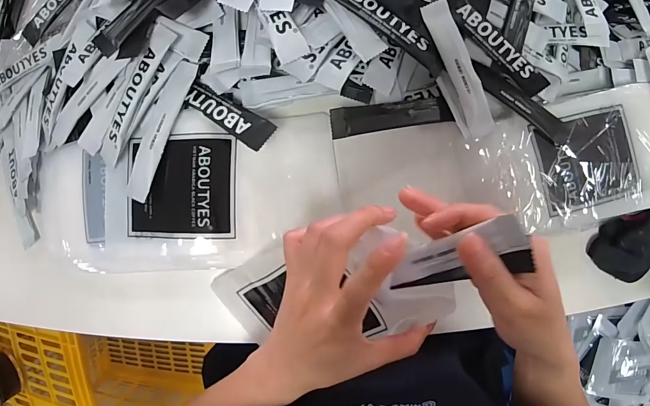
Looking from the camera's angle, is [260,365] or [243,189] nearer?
[260,365]

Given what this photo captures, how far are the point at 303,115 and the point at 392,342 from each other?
19.7cm

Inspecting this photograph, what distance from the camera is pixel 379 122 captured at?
1.017 ft

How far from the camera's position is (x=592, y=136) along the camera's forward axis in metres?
0.29

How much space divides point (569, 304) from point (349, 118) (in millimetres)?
303

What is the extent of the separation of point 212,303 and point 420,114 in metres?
0.25

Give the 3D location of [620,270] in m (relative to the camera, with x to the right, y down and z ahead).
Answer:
(0.305, 0.070, 0.320)

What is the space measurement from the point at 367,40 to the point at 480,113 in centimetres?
11.2

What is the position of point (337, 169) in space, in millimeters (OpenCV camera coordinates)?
(11, -29, 340)

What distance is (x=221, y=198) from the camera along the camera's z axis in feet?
1.03

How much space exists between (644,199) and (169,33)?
1.465 feet

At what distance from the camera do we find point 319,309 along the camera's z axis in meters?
0.23

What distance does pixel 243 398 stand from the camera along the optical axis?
0.880 feet

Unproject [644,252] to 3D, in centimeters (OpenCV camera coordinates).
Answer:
(32.7, 5.1, 30.5)

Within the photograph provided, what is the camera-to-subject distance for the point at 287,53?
27.8cm

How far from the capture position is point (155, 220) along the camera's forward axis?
0.32 metres

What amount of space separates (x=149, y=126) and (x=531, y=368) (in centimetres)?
35.8

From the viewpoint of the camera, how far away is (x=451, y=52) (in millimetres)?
282

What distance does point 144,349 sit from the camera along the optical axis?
1.08 metres
